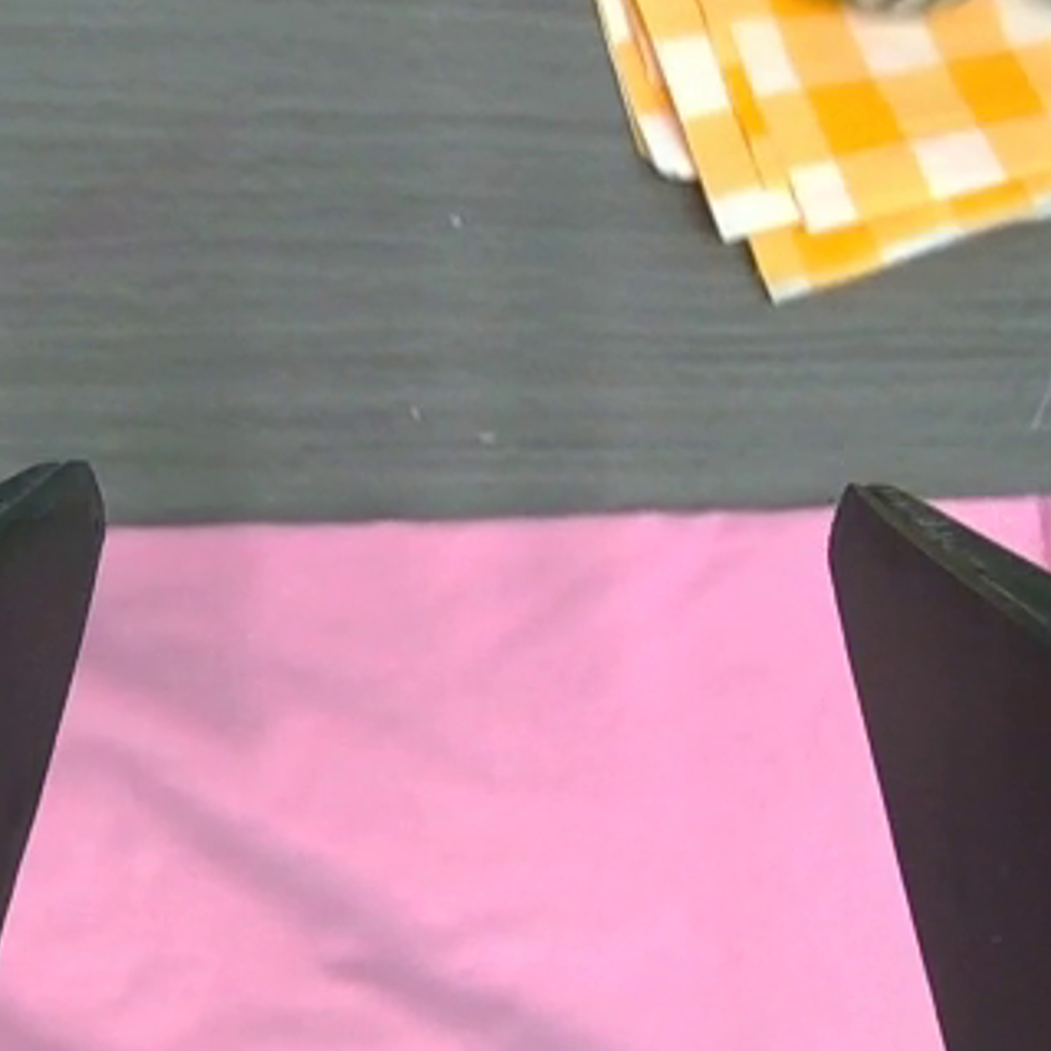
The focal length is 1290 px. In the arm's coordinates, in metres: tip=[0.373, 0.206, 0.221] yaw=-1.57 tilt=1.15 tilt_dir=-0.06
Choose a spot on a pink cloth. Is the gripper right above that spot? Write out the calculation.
Pink cloth: at (451, 832)
Going straight down, the gripper lands at: (356, 633)
Error right in the picture ≈ 0.027 m
Error up in the picture ≈ -0.050 m
Picture right, in the arm's axes = (cos(yaw), sin(yaw)) = (cos(-1.57), sin(-1.57)) = (0.001, -1.000)
Picture up, in the arm's axes = (-sin(yaw), cos(yaw)) = (1.000, 0.001)
Move = error right × picture right + error up × picture up = 0.027 × (0.001, -1.000) + (-0.050) × (1.000, 0.001) = (-0.050, -0.027) m
Goal = tip + move = (0.373, 0.206) + (-0.050, -0.027) = (0.323, 0.179) m
Length of the move = √((-0.050)² + (-0.027)²) = 0.057 m
Lined up (within 0.02 m)? 0.057 ≥ 0.02, so no
